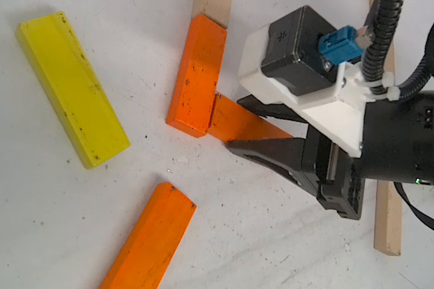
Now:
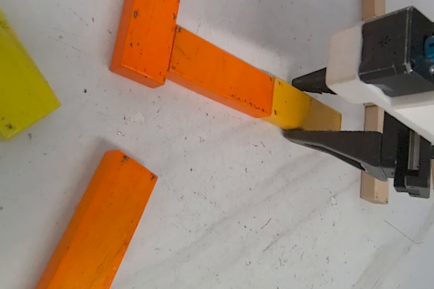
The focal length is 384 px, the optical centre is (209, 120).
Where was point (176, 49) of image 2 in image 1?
[216, 110]
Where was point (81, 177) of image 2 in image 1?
[139, 201]
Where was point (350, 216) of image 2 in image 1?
[364, 264]
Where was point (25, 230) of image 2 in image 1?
[98, 236]
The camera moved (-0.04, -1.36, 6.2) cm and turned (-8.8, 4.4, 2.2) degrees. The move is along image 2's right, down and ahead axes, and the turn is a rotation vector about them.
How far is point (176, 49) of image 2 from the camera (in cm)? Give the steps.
Same point in image 1: (216, 110)
Lens distortion: small
Corrected for the turn = (216, 110) rotated by (8.8, -4.4, -2.2) degrees = (185, 50)
Disparity in x = 185 - 176 = 9 px, too small to triangulate
Estimated depth ≈ 22.6 cm
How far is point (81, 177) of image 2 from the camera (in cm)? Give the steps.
Same point in image 1: (139, 201)
Lens distortion: small, but non-square pixels can throw off triangulation
Estimated depth ≈ 19.5 cm
